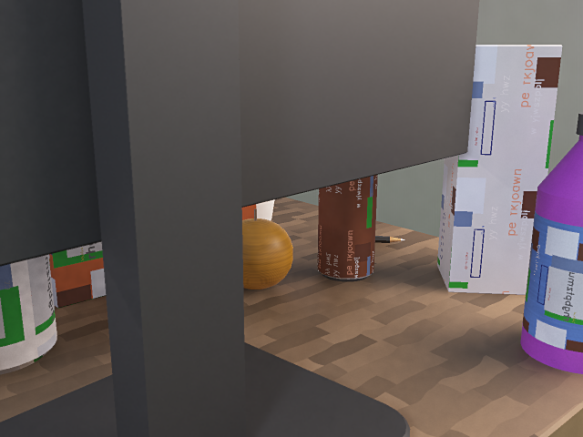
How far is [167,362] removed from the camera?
0.250 m

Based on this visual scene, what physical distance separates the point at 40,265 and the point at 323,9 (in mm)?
240

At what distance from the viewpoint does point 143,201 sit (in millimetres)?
227

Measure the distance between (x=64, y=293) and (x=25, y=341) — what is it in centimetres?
10.5

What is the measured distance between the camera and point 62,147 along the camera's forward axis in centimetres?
22.7

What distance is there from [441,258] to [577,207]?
207mm

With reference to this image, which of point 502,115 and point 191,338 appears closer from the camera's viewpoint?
point 191,338

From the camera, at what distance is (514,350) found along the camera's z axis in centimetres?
42.1

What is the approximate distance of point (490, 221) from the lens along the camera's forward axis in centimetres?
50.7

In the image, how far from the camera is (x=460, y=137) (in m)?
0.470

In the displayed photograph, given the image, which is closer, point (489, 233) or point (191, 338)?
point (191, 338)

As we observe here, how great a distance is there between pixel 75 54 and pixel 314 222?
1.770 feet

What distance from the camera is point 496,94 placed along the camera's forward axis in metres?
0.480

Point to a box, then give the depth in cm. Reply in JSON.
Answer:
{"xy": [499, 170], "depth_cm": 49.5}

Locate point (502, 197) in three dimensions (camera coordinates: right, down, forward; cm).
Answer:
(17.5, -1.8, 50.1)

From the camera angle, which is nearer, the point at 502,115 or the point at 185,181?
the point at 185,181

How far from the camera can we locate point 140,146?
222 millimetres

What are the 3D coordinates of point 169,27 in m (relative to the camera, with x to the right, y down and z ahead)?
(-0.045, -0.070, 0.223)
